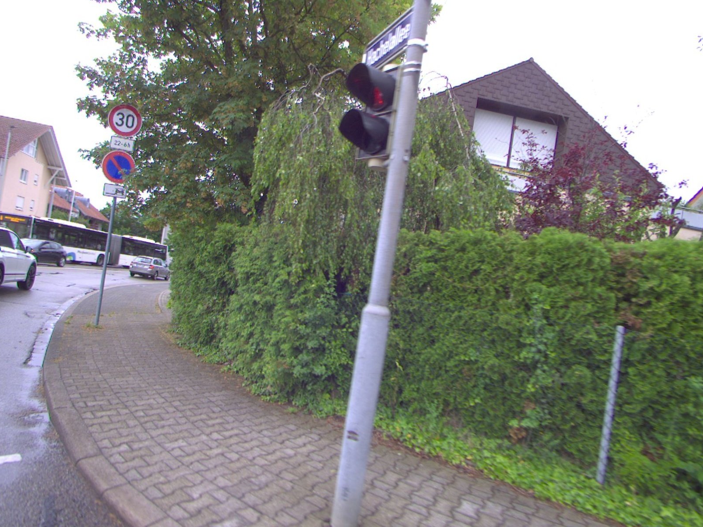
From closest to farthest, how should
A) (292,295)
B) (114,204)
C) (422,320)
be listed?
(422,320) → (292,295) → (114,204)

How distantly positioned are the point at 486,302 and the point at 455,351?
20.7 inches

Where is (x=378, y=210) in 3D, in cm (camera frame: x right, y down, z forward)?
(33, -64, 541)

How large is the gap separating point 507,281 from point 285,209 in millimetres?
2254

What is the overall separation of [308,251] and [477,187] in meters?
3.06

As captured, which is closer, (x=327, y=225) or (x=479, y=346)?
(x=479, y=346)

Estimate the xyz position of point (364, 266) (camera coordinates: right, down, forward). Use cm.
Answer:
(14, 3, 490)

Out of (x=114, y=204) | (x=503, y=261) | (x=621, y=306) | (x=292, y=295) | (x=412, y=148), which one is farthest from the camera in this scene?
(x=114, y=204)

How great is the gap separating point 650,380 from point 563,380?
23.5 inches

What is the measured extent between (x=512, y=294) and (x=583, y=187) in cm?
216

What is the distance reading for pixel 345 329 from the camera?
16.6 feet

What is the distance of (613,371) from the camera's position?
3.58 m

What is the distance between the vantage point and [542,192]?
5955 mm

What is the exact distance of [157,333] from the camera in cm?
790

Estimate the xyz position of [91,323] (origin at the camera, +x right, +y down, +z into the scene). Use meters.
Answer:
(-5.19, 1.15, 8.36)

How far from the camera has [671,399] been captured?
347cm

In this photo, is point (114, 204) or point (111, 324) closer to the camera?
point (111, 324)

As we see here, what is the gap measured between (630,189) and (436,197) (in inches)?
99.9

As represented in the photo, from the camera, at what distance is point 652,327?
346 cm

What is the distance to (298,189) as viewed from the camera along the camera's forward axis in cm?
448

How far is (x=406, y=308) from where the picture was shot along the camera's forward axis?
4.43 metres

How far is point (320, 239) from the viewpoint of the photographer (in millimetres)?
4616

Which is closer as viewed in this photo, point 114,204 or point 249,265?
point 249,265
